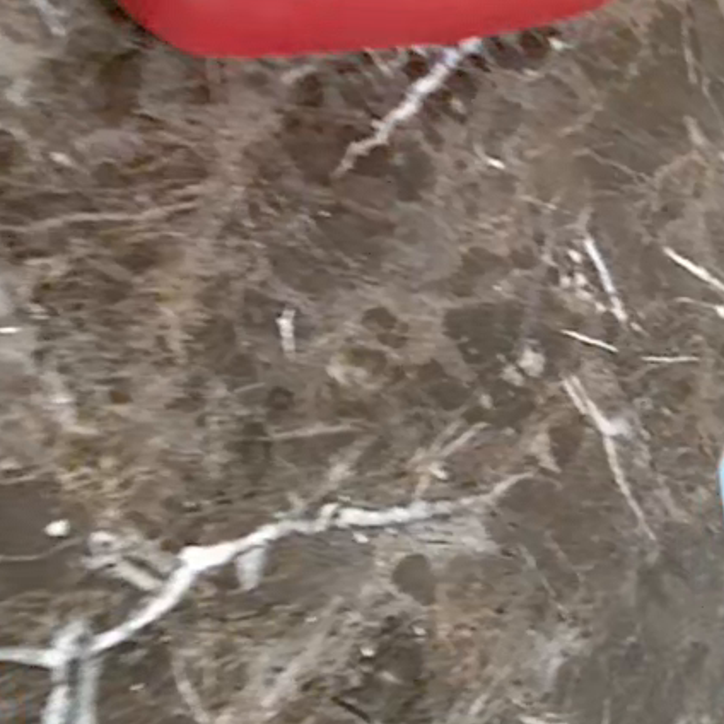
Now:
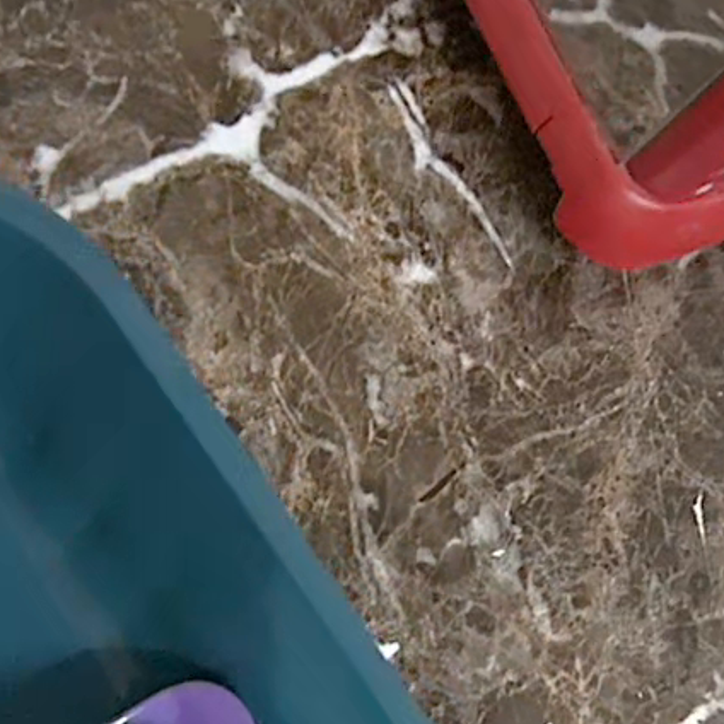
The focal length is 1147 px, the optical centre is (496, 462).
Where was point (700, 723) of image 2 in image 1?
[267, 542]
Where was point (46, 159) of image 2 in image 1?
out of view
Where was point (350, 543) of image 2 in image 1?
out of view
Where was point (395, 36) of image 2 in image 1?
out of view
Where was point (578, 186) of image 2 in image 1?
out of view
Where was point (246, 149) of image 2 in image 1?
out of view
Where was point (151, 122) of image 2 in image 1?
out of view
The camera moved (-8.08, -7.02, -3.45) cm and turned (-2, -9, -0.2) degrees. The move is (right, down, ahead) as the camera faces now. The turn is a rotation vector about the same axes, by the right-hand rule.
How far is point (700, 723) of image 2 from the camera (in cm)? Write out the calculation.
In image 1: (267, 542)
Lens distortion: small, but non-square pixels can throw off triangulation
Depth ≈ 37.6 cm
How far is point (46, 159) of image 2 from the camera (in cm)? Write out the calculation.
In image 1: out of view, so can't triangulate
Depth ≈ 31.1 cm
